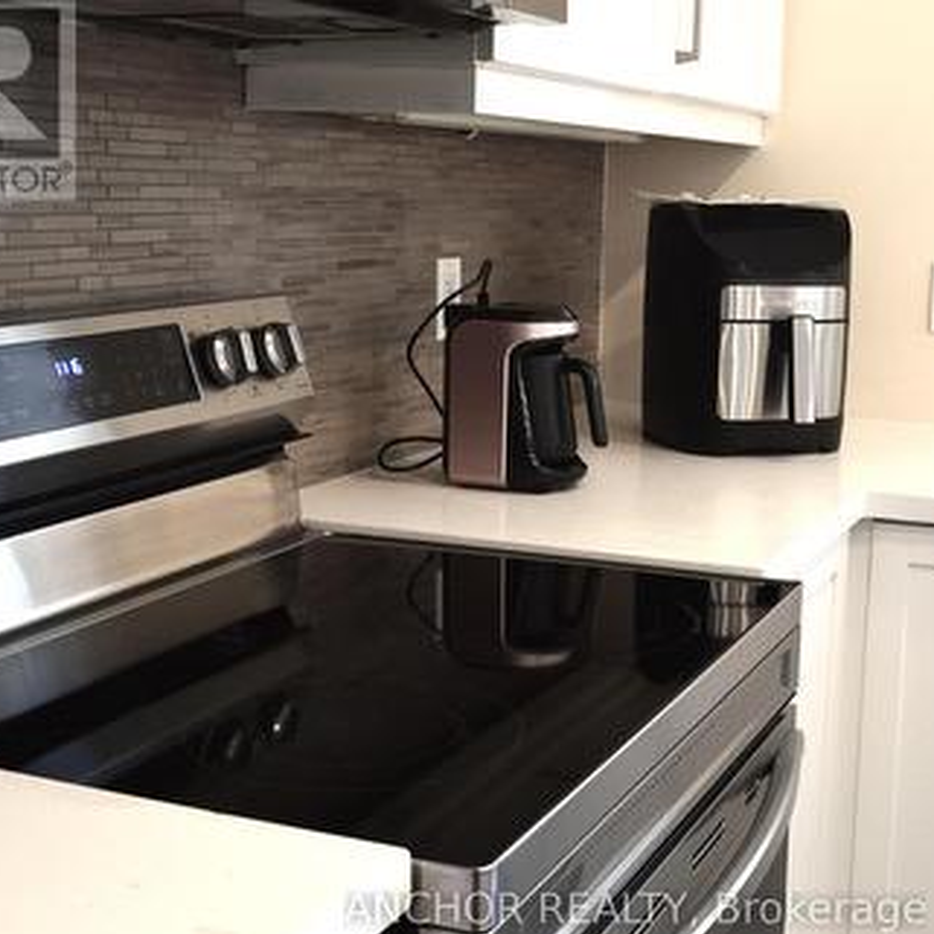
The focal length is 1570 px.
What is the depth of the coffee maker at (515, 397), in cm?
177.1
